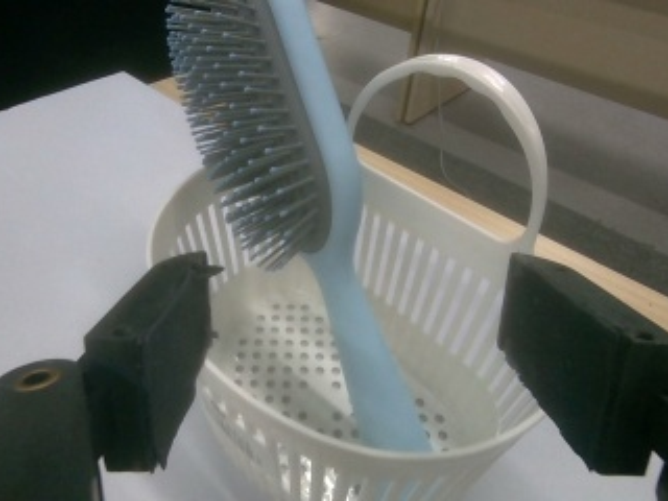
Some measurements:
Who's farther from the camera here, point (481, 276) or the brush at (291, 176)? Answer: point (481, 276)
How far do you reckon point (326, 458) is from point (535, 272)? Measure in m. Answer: 0.074
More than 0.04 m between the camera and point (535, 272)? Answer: Yes.
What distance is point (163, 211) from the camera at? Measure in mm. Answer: 177
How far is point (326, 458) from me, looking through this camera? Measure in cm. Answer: 12.3
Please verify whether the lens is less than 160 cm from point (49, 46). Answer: Yes.
